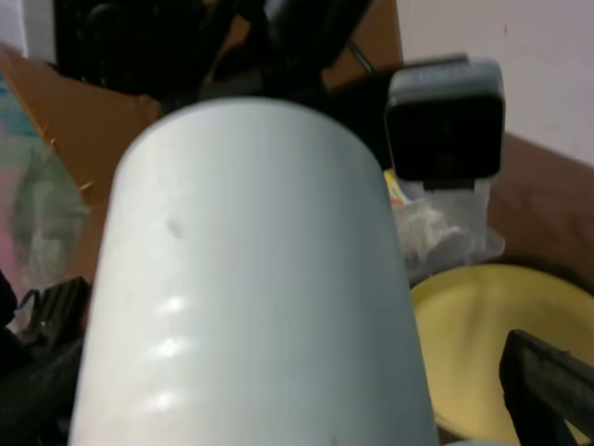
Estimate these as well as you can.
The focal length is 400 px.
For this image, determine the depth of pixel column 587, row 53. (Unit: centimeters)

roughly 52.4cm

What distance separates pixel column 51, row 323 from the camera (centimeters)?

roughly 52.6cm

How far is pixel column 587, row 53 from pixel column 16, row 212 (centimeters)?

roughly 113.1cm

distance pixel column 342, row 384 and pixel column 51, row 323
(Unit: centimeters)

roughly 58.1cm

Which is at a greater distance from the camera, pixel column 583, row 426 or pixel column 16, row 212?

pixel column 16, row 212

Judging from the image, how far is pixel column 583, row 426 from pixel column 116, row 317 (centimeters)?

roughly 8.4cm

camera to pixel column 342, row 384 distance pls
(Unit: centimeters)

roughly 6.2cm

